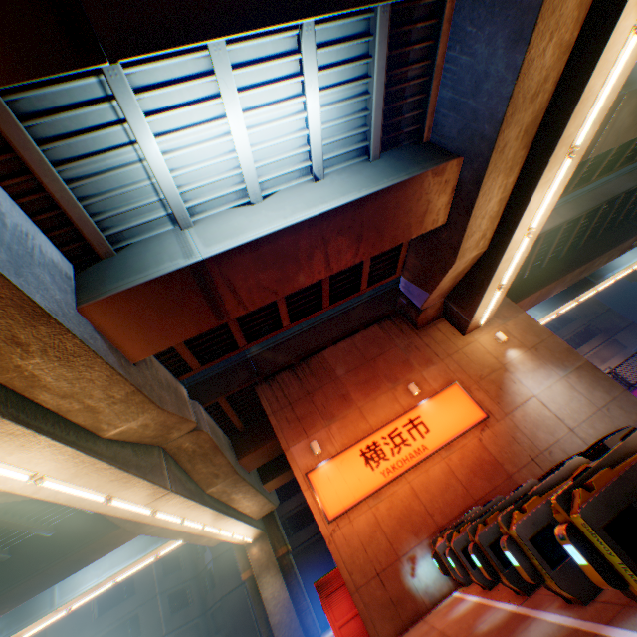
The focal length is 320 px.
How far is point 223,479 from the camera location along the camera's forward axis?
43.9 feet

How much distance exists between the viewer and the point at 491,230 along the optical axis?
1014 centimetres

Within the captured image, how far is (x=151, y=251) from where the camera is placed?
277 inches

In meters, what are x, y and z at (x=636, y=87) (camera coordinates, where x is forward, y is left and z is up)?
(10.35, -10.34, 7.52)

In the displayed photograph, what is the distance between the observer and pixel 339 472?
35.6ft

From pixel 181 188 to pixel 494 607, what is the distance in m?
10.5

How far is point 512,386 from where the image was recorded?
40.8ft

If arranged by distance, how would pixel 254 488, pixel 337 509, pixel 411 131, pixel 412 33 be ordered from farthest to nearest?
pixel 254 488
pixel 337 509
pixel 411 131
pixel 412 33

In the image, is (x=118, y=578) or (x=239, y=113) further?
(x=118, y=578)

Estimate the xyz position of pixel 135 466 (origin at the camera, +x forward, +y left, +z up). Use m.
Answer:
(8.62, 4.94, -4.00)

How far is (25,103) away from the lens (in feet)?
16.7

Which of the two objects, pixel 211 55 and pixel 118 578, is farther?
pixel 118 578

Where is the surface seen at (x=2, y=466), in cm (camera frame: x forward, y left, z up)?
(593, 588, -275)

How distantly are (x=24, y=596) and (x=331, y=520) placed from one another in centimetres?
1452

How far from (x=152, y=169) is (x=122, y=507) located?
932 centimetres

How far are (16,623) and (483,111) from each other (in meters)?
29.1

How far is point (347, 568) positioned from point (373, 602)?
1007mm

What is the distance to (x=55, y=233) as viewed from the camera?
6398 mm

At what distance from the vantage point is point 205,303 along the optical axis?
24.8 ft

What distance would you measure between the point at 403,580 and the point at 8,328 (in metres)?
11.2

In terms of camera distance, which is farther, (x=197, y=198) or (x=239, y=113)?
(x=197, y=198)

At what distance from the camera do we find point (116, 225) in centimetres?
698

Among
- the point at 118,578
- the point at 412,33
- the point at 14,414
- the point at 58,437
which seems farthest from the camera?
the point at 118,578
